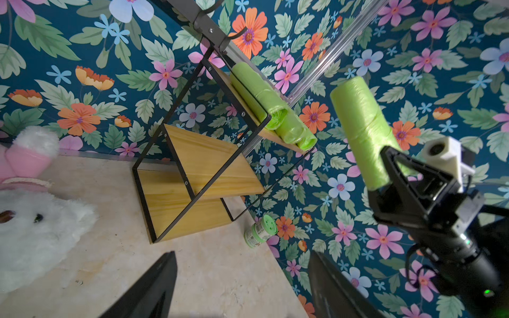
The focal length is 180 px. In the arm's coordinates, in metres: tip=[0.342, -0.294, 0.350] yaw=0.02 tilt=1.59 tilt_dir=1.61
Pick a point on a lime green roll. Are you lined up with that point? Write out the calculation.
Lime green roll: pixel (290, 130)
Spot straight below the gripper: below the image
Gap right in the image ≈ 0.071 m
Gap up in the image ≈ 0.266 m
Image right, in the arm's axes = (cos(yaw), sin(yaw)) = (cos(0.02), sin(0.02)) = (1.000, 0.020)
Image up, in the arm's axes = (-sin(yaw), cos(yaw)) = (-0.020, 1.000)
Move = gap right × image right + gap up × image up = 0.071 × (1.000, 0.020) + 0.266 × (-0.020, 1.000) = (0.066, 0.267) m
Goal = tip + move = (0.342, -0.294) + (0.066, 0.267) = (0.408, -0.027) m
Distance to move = √(0.066² + 0.267²) = 0.275 m
Lined up (within 0.02 m)? 0.275 ≥ 0.02, so no
